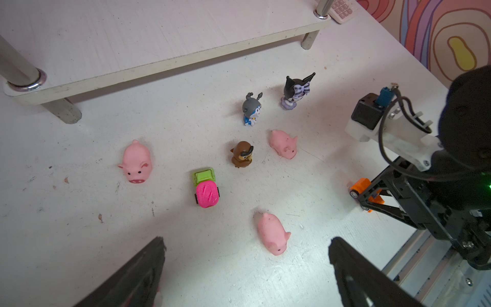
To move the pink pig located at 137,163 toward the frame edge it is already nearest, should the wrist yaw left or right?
right

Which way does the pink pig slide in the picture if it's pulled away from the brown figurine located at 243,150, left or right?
left

